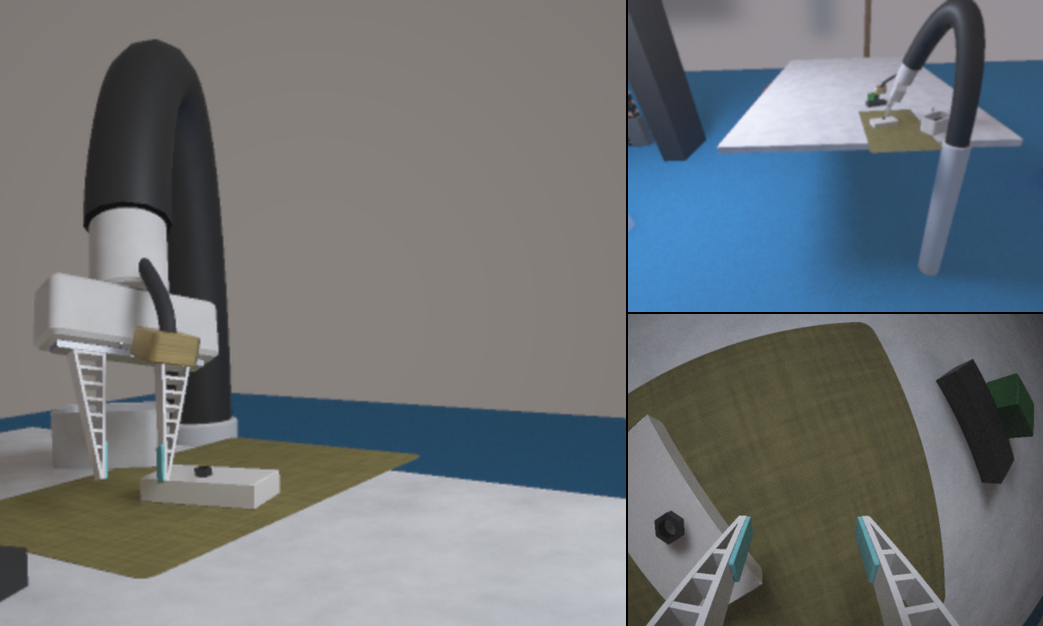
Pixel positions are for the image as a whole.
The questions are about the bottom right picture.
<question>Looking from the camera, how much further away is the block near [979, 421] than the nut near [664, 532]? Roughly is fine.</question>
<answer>About 71 millimeters further away.</answer>
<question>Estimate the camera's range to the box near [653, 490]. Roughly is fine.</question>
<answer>The depth is 73 millimeters.</answer>
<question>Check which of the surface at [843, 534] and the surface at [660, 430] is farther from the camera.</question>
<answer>The surface at [843, 534] sits farther back.</answer>
